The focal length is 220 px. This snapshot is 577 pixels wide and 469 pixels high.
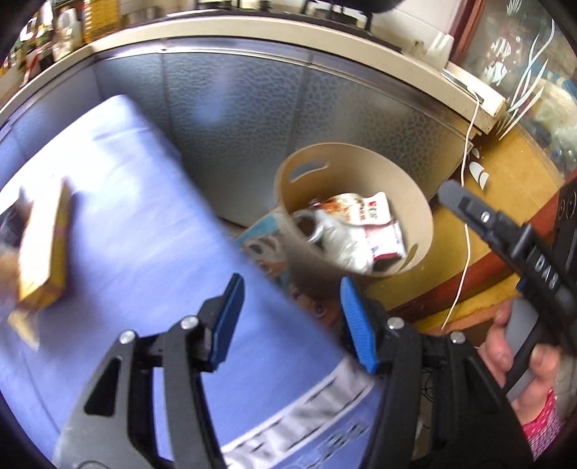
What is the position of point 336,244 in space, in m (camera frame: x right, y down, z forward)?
(0.059, 0.019, 0.286)

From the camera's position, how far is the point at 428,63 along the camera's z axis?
46.5 cm

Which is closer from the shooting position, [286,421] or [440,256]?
[286,421]

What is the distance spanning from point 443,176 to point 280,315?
0.47 meters

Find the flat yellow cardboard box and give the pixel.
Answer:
(43, 249)

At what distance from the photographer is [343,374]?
0.12 m

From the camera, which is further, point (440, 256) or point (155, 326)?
point (440, 256)

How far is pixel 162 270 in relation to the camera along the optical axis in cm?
13.4

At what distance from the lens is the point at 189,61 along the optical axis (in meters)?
0.36

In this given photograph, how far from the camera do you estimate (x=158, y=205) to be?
6.06 inches

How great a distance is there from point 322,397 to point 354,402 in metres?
0.03

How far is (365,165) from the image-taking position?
12.97 inches

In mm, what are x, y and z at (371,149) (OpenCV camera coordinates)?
(167, -166, 420)

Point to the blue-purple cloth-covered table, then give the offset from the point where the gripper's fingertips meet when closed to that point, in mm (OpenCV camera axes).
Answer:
(144, 260), offset (-104, -13, 3)

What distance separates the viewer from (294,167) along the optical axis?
300 mm

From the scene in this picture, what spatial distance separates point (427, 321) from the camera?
36.6 cm

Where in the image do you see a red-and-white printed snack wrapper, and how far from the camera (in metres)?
[364, 213], 0.312 metres

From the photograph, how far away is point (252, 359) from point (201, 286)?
0.06 meters

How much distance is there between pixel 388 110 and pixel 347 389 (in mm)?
425

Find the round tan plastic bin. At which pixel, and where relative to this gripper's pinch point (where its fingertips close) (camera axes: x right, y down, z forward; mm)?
(422, 206), offset (184, -67, 142)

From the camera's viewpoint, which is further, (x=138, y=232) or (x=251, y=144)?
(x=251, y=144)
